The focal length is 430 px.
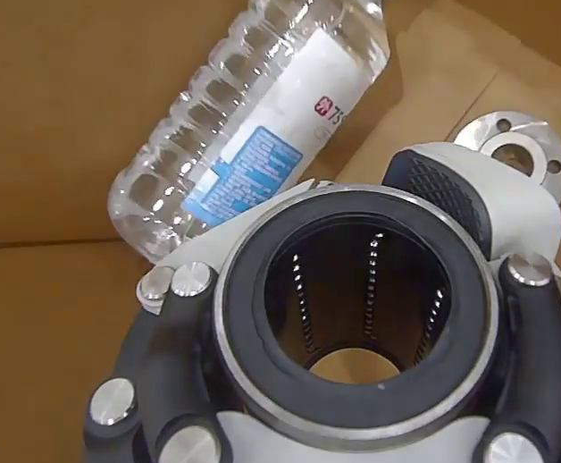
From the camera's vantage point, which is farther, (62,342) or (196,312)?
(62,342)

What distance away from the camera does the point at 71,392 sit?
18.0 cm

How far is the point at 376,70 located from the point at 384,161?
5.2 cm

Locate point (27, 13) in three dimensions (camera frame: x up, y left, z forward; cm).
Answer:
(6.5, 7.8, 13.4)

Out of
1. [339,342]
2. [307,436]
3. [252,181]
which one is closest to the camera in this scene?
[307,436]

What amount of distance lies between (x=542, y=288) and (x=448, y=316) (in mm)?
20

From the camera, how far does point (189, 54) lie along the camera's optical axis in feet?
0.617

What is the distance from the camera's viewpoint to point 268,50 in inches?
7.15

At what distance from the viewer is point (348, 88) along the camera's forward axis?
0.596 ft

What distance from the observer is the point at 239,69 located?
188 millimetres

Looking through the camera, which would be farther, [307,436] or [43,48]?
[43,48]

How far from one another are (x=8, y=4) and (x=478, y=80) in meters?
0.198

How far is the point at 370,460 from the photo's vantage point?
0.236 ft

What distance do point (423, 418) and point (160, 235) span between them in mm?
151

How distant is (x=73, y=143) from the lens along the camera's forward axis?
18.4cm

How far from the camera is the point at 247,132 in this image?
0.601 feet

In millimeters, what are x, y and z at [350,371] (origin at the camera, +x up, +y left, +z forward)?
(-71, -36, 234)

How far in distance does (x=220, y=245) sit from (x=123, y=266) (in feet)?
0.503

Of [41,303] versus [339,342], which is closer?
[339,342]

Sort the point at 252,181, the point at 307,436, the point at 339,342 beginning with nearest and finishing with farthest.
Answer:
the point at 307,436
the point at 339,342
the point at 252,181

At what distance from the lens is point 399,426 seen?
7.4 cm

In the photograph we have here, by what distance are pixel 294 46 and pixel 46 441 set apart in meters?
0.159

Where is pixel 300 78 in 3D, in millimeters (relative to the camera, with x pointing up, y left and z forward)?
(60, -7, 174)
